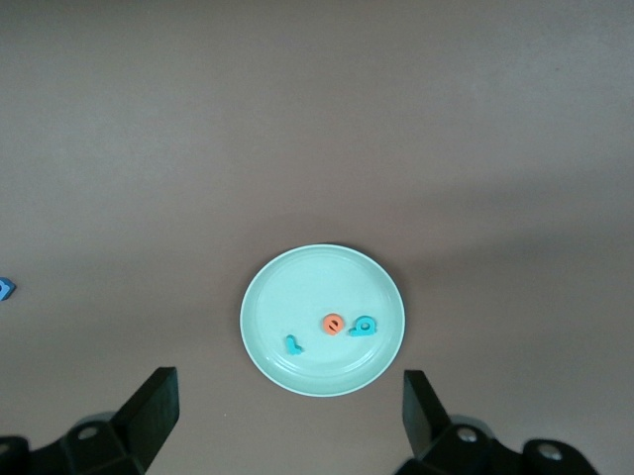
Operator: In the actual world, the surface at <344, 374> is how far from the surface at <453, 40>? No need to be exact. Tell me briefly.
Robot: Close to 16 inches.
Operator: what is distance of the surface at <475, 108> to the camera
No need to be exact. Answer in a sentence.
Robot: The depth is 17 inches.
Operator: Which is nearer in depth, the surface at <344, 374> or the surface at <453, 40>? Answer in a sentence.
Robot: That would be the surface at <453, 40>.
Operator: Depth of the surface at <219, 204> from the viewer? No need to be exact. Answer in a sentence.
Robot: That's 18 inches.
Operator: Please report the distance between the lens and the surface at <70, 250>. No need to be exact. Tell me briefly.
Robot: Around 19 inches.
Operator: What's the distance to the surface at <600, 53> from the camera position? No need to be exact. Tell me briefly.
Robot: About 16 inches.
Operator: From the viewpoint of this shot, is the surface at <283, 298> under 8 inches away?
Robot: No.
